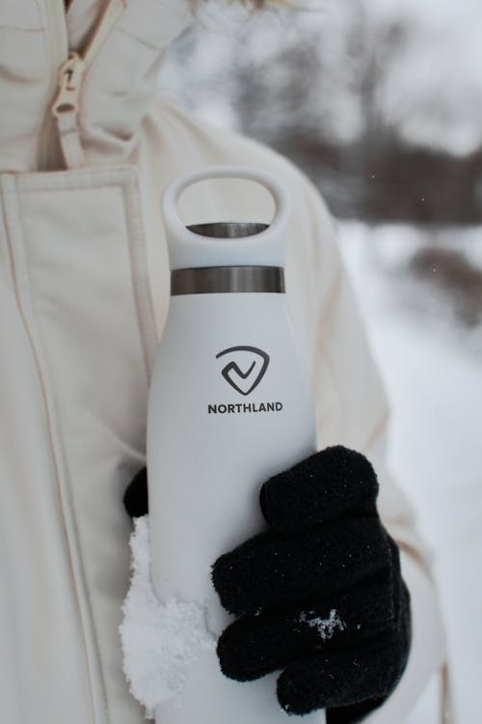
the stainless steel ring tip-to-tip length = 4.7 centimetres
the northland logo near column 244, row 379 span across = 2.8 centimetres
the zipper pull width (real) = 1.0 centimetres
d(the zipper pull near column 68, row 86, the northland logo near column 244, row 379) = 16.7 centimetres
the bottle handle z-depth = 39.5 centimetres
